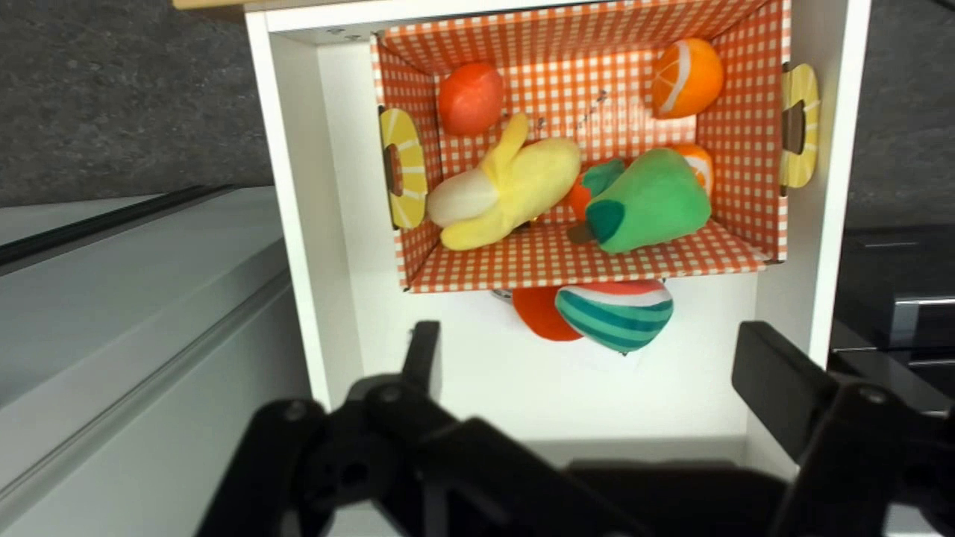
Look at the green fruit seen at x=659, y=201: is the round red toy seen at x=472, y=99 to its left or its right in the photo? left
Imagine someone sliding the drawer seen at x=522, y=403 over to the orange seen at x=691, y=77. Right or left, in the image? right
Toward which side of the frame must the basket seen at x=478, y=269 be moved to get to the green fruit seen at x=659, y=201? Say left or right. right
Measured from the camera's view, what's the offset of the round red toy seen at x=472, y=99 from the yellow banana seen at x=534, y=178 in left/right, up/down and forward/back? 46 millimetres to the left, then 59 millimetres up, then 1 millimetre back
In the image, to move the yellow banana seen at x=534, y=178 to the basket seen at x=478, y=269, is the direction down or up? down
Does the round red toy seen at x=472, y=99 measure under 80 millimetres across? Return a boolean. true
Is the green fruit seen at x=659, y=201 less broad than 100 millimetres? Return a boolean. true
